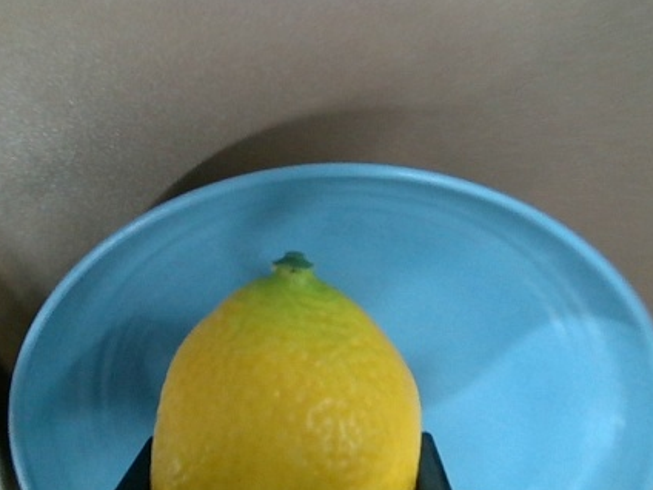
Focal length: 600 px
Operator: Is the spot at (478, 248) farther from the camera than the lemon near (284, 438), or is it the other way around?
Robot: The spot at (478, 248).
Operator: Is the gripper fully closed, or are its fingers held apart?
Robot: Its fingers are held apart, with an object between them.
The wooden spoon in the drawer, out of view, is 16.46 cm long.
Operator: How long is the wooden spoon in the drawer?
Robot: The wooden spoon is 16.46 cm long.
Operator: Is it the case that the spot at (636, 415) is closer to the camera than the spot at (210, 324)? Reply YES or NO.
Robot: NO.
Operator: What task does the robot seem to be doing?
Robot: It seems to be picking up a fruit from a dish or placing it there.
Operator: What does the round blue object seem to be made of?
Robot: Glazed ceramic or plastic
